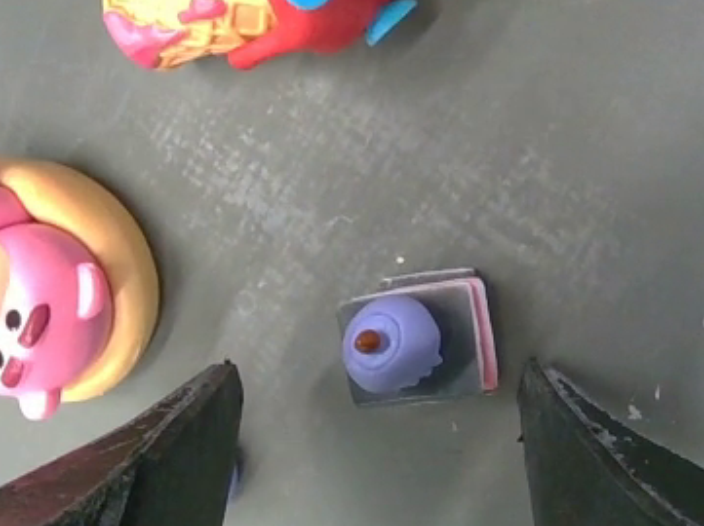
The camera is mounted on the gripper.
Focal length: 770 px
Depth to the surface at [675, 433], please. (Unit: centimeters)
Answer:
About 14.1 centimeters.
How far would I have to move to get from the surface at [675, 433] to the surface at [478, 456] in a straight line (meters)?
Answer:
About 0.039 meters.
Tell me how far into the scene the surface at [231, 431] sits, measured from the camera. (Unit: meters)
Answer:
About 0.141 meters.
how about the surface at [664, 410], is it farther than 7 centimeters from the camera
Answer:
Yep.
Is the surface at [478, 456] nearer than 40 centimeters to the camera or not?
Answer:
Yep.
